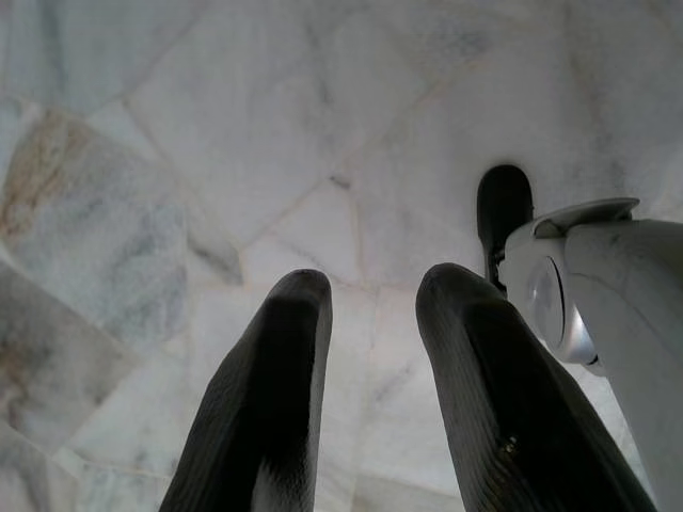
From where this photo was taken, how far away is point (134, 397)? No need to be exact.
Around 81 cm.
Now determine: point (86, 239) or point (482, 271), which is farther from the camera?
Point (86, 239).
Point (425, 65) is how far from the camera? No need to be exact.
Around 61 cm.
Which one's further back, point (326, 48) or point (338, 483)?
Point (338, 483).
